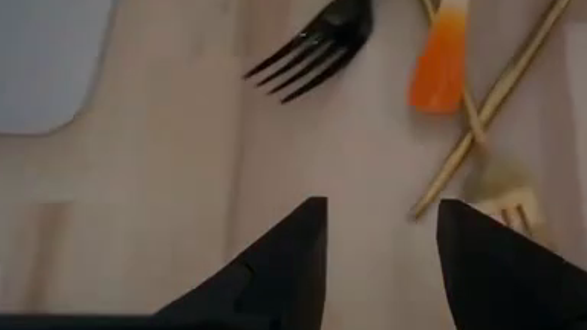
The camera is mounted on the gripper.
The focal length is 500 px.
Q: Splitting the image down the middle and listing items per half, on which half's list, right or left, does the orange-and-white handle located at x=439, y=75 appear?
A: right
Q: In a list sorted by increasing x-coordinate, would an object exactly at the image centre come before or after the orange-and-white handle located at x=439, y=75?
A: before
